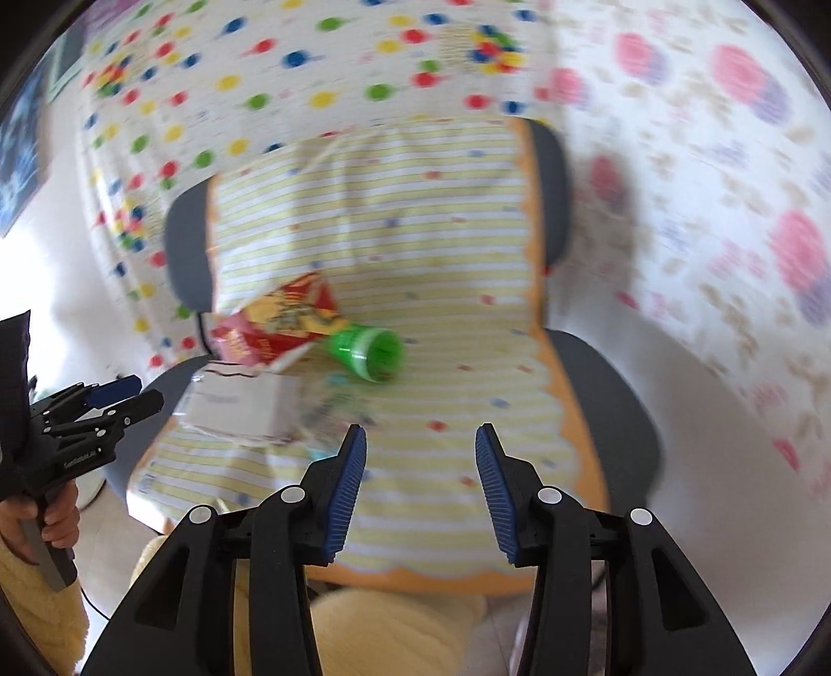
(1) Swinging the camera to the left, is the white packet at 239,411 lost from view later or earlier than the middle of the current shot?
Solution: later
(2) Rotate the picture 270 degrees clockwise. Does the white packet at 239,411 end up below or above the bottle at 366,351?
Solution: below
